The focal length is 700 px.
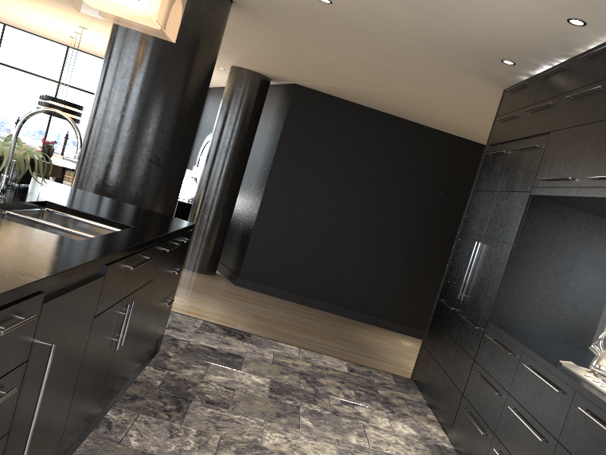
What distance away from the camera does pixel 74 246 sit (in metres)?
2.40

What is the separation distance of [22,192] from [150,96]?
215 cm

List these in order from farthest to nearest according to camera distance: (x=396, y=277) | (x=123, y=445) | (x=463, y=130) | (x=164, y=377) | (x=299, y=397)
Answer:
(x=396, y=277)
(x=463, y=130)
(x=299, y=397)
(x=164, y=377)
(x=123, y=445)

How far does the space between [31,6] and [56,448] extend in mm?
8828

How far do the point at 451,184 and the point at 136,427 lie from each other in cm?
685

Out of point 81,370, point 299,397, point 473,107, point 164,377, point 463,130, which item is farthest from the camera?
point 463,130

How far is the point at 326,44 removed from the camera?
6.29 meters

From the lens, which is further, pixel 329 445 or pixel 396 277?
pixel 396 277

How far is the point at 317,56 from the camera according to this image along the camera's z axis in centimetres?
700

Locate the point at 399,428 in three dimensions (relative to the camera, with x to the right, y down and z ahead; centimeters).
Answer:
(60, 126, 431)

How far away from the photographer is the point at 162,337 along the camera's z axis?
14.6ft

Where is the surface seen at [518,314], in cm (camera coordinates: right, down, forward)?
(135, 54, 432)

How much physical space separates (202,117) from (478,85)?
7880 mm

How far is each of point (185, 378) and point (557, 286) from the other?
2.35 meters

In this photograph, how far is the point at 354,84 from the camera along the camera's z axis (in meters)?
7.86

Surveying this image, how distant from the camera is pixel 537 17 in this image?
3876 mm

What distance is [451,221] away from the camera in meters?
9.32

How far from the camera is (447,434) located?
446 centimetres

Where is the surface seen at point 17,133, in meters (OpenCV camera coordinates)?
(-1.15, -0.37, 2.94)

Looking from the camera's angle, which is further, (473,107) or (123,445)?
(473,107)

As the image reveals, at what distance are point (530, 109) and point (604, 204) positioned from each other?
1394mm

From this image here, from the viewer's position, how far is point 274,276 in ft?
30.7

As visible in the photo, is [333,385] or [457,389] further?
[333,385]
